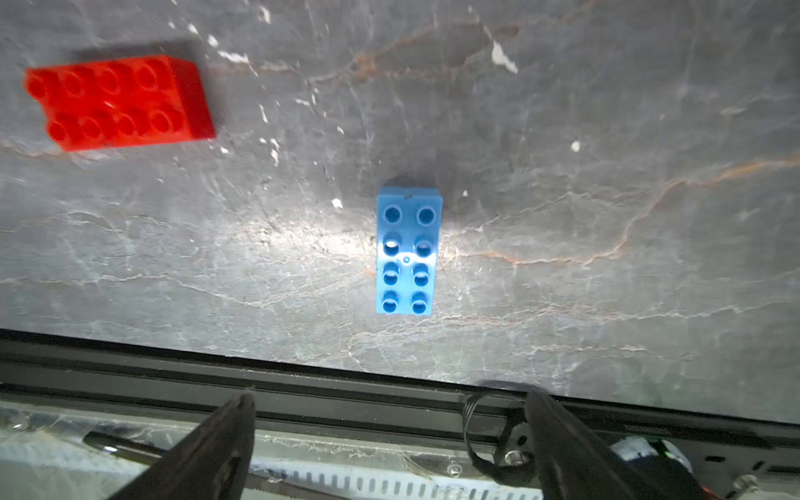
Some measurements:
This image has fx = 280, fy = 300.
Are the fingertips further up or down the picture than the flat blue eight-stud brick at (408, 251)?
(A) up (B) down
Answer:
(B)
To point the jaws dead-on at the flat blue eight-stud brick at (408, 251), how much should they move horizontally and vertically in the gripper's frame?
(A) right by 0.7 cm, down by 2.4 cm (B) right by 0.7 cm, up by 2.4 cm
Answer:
(B)
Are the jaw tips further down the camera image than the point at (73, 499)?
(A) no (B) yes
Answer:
(A)
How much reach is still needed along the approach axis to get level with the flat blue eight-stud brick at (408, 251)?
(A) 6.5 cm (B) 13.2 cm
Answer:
(A)
